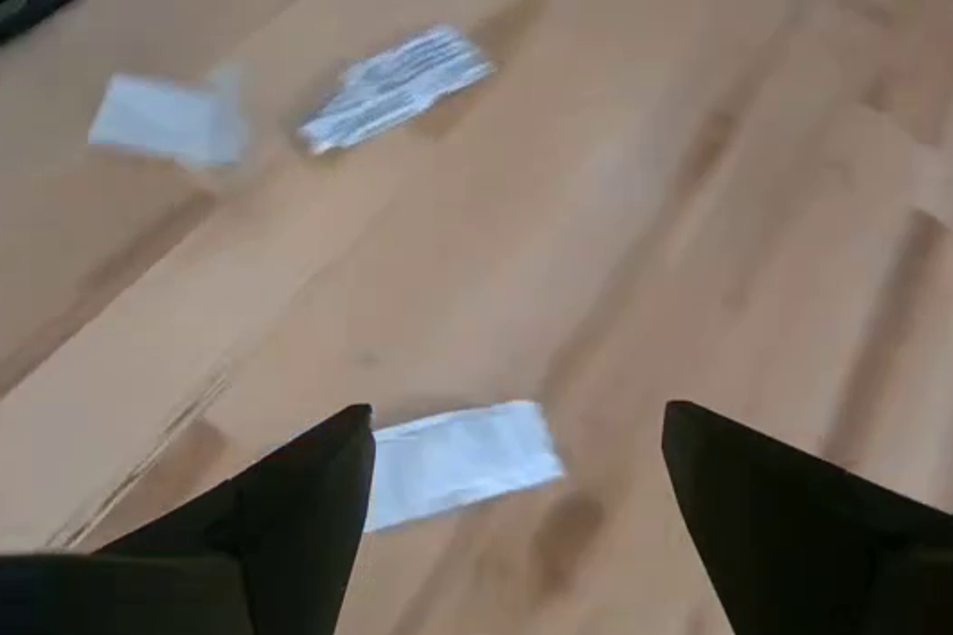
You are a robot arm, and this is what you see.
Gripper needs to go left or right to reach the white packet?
left
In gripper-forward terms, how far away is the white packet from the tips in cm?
5.9 cm
